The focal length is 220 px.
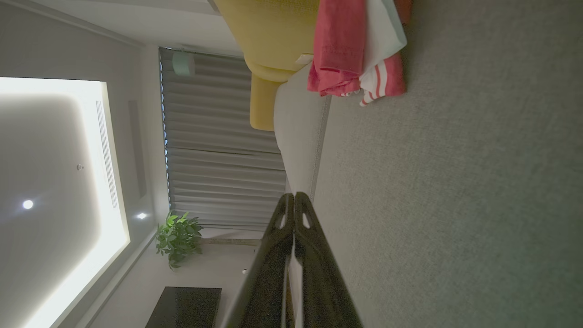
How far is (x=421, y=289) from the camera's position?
0.15 m

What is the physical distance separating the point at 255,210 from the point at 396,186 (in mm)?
4275

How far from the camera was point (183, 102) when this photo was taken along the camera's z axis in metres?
3.57

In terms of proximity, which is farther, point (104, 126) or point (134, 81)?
point (134, 81)

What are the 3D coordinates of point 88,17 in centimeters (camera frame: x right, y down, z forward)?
(-185.4, -149.7, 192.2)

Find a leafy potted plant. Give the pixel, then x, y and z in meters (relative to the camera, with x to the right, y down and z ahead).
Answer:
[178,238], at (-1.689, 0.840, 3.333)

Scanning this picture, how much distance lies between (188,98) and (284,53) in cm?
321.7

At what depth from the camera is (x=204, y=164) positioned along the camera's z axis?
393.7 cm

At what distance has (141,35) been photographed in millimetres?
2538

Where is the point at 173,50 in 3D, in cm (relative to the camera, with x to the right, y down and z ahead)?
(-178.1, -198.0, 331.3)

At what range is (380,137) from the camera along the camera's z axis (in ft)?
0.70

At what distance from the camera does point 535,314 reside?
3.70 inches

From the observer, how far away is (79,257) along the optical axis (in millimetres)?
2324

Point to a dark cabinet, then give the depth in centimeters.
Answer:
(186, 307), 259.7 centimeters

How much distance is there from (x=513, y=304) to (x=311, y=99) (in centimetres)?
65.2

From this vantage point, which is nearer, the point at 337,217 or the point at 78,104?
the point at 337,217

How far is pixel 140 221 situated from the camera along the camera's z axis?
3.66 metres

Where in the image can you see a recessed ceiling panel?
(50, 182)

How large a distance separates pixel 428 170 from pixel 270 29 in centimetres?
62.1

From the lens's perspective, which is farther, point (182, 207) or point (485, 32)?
point (182, 207)
